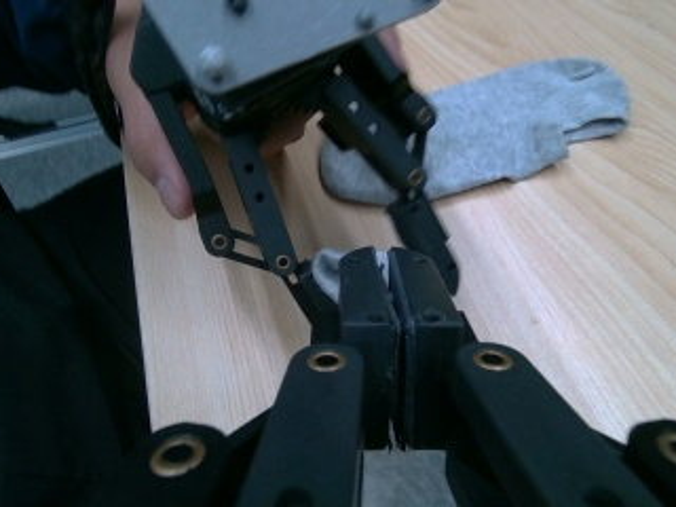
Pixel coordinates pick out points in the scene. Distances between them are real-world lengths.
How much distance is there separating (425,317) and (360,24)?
79 millimetres

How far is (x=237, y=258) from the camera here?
0.169 meters

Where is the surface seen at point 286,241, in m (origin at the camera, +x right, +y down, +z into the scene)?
(-0.017, -0.004, 0.156)

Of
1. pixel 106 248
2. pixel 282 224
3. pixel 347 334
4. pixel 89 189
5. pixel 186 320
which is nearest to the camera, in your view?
pixel 347 334

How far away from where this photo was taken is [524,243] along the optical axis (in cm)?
21.5

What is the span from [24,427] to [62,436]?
0.017 metres

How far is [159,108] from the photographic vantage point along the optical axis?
15.3cm

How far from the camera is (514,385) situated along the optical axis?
6.3 cm

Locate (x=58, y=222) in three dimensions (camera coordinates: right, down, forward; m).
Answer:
(-0.190, -0.021, 0.313)

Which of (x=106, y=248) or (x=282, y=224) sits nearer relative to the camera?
(x=282, y=224)

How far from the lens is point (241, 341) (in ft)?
0.636

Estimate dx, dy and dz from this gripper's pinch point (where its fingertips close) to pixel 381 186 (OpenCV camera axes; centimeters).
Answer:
(1.1, -4.0, 11.7)

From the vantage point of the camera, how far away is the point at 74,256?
11.68 inches

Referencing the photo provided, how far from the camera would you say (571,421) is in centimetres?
5.6

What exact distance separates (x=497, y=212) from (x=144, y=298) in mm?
172

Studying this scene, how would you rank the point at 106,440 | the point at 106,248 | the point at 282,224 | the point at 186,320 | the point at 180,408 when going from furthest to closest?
the point at 106,248 > the point at 106,440 > the point at 186,320 > the point at 180,408 > the point at 282,224

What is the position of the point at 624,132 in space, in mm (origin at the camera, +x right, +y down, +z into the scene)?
(162, -69, 255)

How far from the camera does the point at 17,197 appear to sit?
3.699 feet

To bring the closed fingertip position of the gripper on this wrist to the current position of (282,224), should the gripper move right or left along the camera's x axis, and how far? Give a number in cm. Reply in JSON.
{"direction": "left", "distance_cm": 3.0}

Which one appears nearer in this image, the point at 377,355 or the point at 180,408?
the point at 377,355

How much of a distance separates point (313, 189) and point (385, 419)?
17.5 cm

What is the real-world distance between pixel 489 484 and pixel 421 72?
0.908ft

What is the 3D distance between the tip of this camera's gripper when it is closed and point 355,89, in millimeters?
83

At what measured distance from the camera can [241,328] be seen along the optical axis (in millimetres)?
197

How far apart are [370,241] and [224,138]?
0.091 m

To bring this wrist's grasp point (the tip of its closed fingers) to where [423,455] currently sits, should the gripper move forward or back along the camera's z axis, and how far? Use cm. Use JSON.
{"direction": "forward", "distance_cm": 5.2}

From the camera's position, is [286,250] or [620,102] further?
[620,102]
